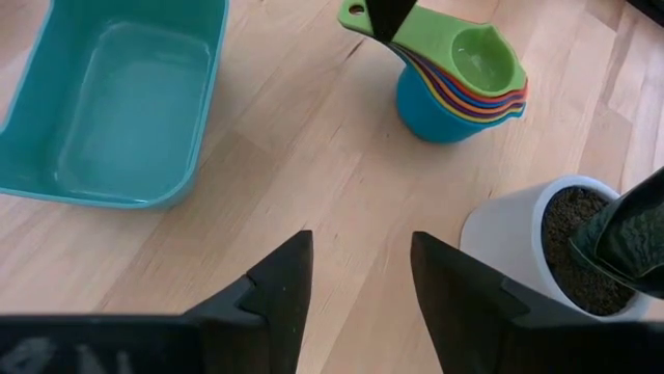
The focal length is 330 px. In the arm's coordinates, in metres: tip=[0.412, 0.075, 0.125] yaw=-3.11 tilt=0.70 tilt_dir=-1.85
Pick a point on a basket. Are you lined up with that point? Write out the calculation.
Basket: pixel (62, 125)
Where the gripper would land, going straight down: (298, 267)
Gap right in the picture ~ -0.153 m
Gap up in the picture ~ 0.083 m
Picture right, in the arm's axes = (cos(yaw), sin(yaw)) = (cos(-3.11), sin(-3.11)) = (-1.000, -0.032)
Picture up, in the arm's axes = (-sin(yaw), cos(yaw)) = (0.032, -1.000)
Move = gap right * picture right + gap up * picture up = -0.153 * (-1.000, -0.032) + 0.083 * (0.032, -1.000) = (0.156, -0.078) m
New position = tip + move = (0.412, 0.075) + (0.156, -0.078) = (0.568, -0.003) m
Length of the move = sqrt(0.156**2 + (-0.078)**2) = 0.174 m
Lined up (within 0.02 m)? 0.174 >= 0.02, so no
